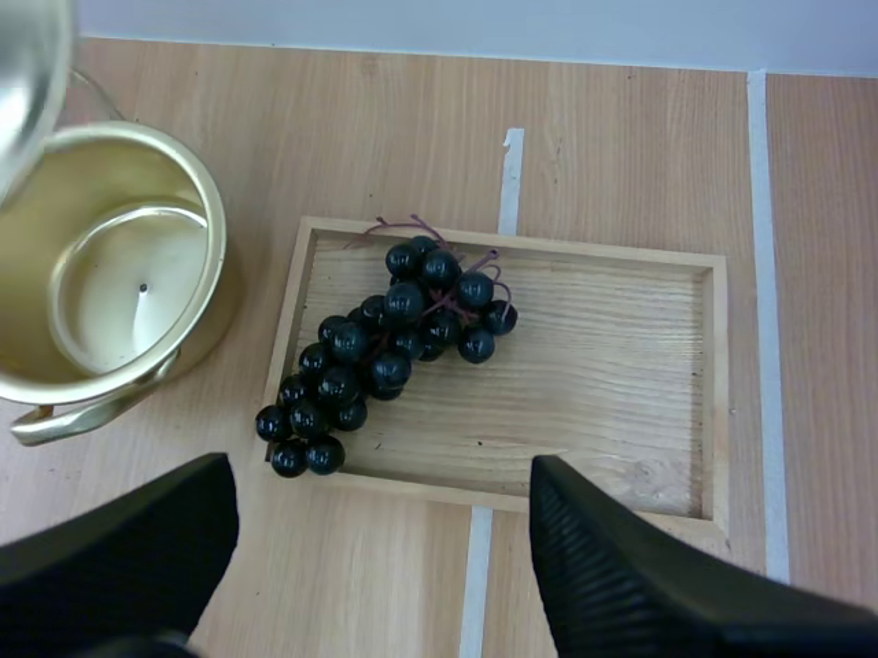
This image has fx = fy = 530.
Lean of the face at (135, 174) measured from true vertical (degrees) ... 5 degrees
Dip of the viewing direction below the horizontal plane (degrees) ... 75 degrees
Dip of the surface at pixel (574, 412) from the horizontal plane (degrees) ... 0 degrees
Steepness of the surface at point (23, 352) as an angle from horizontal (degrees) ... 82 degrees
